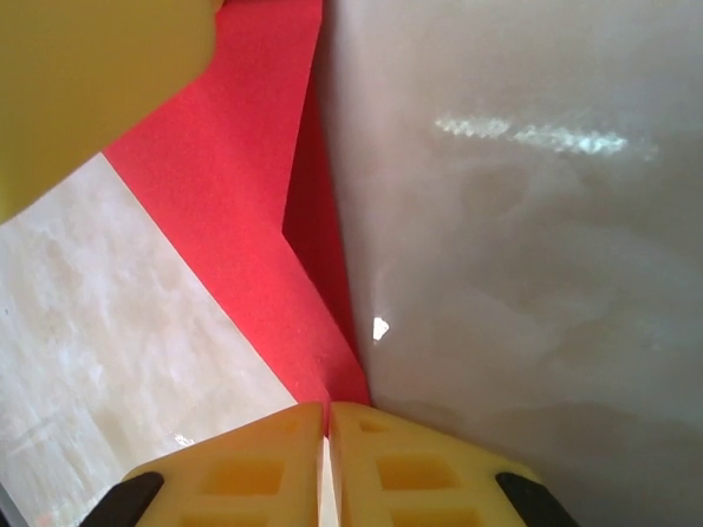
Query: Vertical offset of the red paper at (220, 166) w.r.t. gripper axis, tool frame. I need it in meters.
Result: up: 0.047 m
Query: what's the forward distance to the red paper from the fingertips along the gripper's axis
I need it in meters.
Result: 0.021 m
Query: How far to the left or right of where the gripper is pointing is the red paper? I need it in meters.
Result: left: 0.022 m
